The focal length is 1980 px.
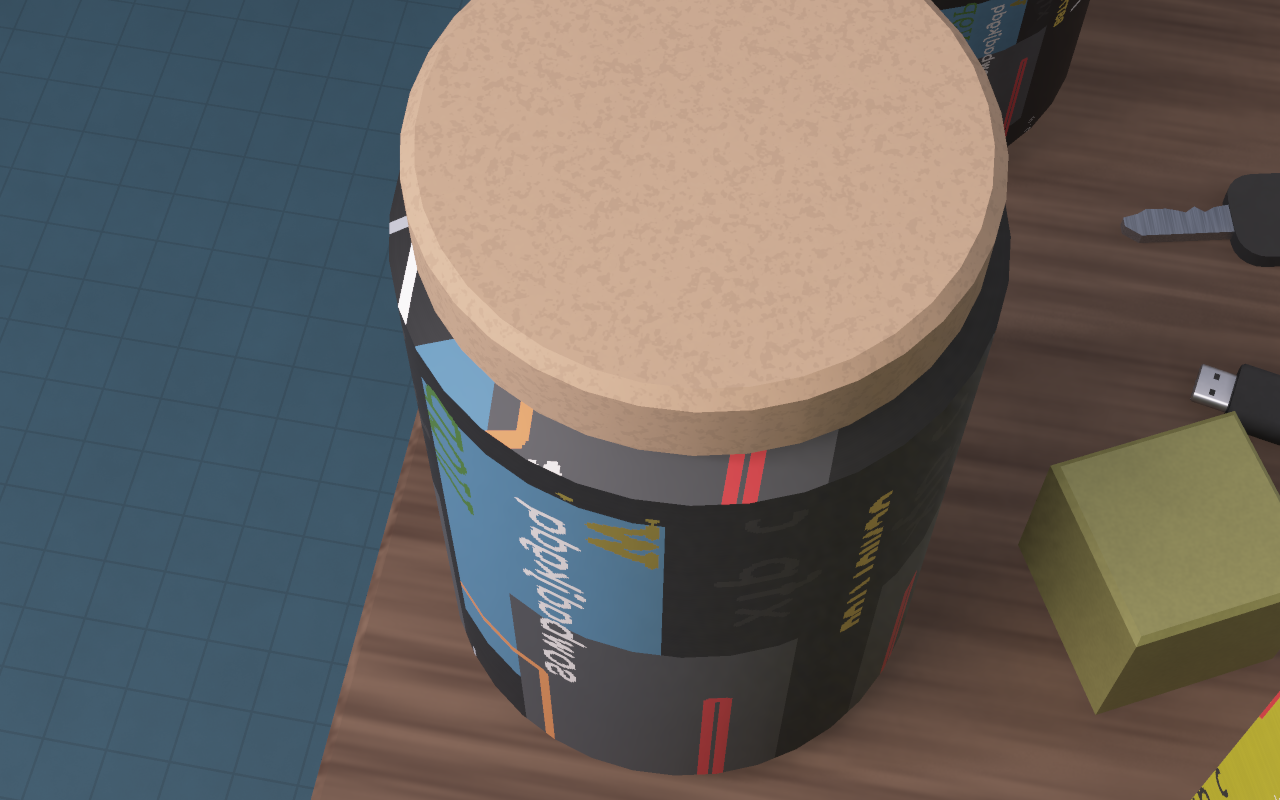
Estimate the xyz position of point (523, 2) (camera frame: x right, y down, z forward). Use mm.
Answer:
(-15, -51, 255)

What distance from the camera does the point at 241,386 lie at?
1084 mm

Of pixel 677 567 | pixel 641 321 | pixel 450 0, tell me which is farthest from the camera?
pixel 450 0

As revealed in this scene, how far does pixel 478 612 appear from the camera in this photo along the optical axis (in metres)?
0.318

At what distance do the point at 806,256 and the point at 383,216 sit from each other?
92.1 centimetres

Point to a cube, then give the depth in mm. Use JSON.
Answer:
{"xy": [1160, 560], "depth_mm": 324}

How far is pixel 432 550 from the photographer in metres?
0.362

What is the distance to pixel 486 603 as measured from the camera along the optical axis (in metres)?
0.308

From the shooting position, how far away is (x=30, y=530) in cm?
104.2

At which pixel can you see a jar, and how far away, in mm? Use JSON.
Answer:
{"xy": [695, 349], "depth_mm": 230}

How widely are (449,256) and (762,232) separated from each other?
3.8 cm

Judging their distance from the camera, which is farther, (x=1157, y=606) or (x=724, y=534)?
(x=1157, y=606)

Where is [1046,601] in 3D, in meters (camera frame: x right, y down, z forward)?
(0.073, 0.036, 0.354)

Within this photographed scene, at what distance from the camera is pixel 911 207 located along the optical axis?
24.0 centimetres

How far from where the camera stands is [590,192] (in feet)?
0.790

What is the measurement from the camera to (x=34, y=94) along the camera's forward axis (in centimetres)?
117.9

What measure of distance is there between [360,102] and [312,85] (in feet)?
0.105

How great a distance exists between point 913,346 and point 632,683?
0.089 meters

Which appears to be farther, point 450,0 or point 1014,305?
point 450,0
